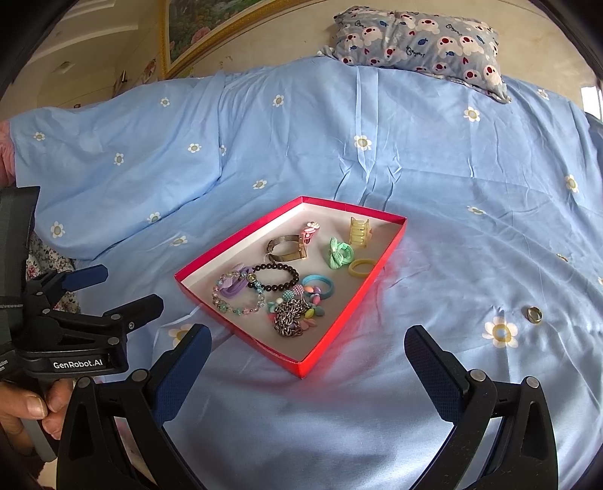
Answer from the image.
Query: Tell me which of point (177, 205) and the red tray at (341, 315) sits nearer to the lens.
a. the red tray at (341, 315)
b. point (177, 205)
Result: a
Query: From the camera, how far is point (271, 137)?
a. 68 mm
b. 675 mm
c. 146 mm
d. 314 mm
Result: b
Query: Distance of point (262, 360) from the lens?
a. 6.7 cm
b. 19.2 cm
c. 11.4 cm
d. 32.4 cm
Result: b
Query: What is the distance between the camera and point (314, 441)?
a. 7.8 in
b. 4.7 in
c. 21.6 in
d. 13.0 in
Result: b
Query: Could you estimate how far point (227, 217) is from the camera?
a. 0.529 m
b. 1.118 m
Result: a
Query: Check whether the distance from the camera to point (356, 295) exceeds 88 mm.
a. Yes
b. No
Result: a
